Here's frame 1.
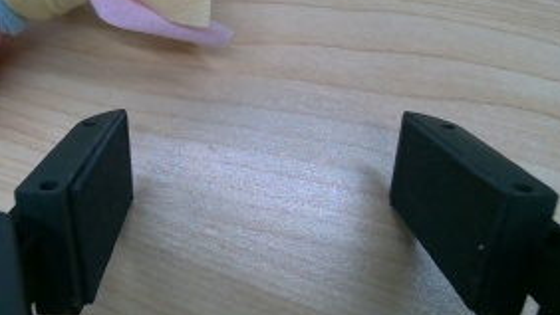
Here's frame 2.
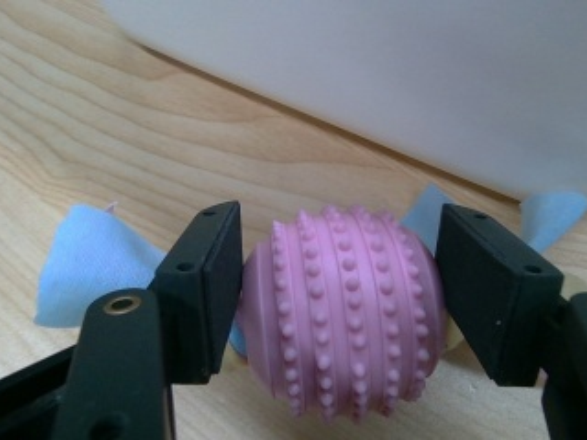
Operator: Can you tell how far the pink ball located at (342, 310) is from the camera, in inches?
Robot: 3 in
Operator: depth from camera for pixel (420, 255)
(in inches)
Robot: 4 in
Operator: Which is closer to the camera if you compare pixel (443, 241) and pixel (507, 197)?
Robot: pixel (443, 241)
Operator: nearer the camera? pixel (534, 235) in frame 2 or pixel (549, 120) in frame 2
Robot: pixel (549, 120) in frame 2
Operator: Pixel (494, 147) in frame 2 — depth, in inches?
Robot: 5 in
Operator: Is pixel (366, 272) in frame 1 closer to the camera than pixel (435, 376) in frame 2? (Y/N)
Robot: Y
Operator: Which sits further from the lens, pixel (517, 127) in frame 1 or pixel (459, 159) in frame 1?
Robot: pixel (517, 127) in frame 1
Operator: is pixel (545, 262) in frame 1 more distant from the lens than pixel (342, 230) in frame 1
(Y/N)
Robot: N
